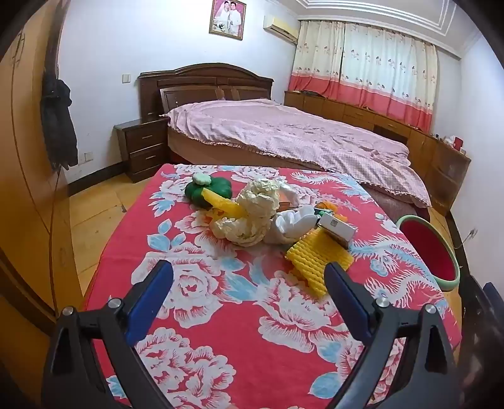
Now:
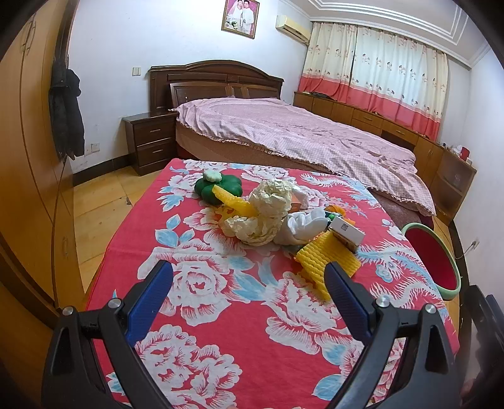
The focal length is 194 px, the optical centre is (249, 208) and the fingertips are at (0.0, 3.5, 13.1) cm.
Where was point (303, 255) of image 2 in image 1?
[293, 253]
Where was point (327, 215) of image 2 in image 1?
[317, 212]
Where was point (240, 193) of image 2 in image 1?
[230, 194]
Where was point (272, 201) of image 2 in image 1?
[259, 200]
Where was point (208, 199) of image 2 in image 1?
[198, 202]
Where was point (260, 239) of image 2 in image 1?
[249, 239]
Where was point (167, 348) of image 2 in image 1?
[161, 351]
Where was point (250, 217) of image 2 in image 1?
[239, 218]
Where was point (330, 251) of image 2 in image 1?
[322, 248]
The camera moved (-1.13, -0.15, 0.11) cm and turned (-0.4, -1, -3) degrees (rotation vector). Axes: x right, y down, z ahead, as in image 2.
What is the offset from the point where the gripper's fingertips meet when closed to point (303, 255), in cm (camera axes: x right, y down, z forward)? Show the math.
In image 1: (293, 253)
Lens distortion: small
With the camera's turn undone = (293, 253) rotated by (0.4, 1, 3) degrees = (294, 254)
Disparity in x = 294 − 303 = -9 px, too small to triangulate
Depth ≈ 23.6 cm
Right of the camera ≈ 6.8 cm
Down from the camera ≈ 6.0 cm
Offset = (right, down, depth) − fingertips = (6.8, 6.0, 23.6) − (0.0, 3.5, 13.1) = (6.8, 2.5, 10.5) cm
Is that point where the fingertips would close? no
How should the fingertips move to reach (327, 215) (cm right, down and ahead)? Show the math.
In image 1: (317, 212)
Lens distortion: small
With the camera's turn undone = (317, 212) rotated by (0.4, 1, 3) degrees = (321, 214)
Disparity in x = 321 − 327 = -6 px, too small to triangulate
Depth ≈ 30.1 cm
Right of the camera ≈ 12.9 cm
Down from the camera ≈ 1.2 cm
Offset = (right, down, depth) − fingertips = (12.9, 1.2, 30.1) − (0.0, 3.5, 13.1) = (12.9, -2.3, 17.0) cm
Is that point where the fingertips would close? no
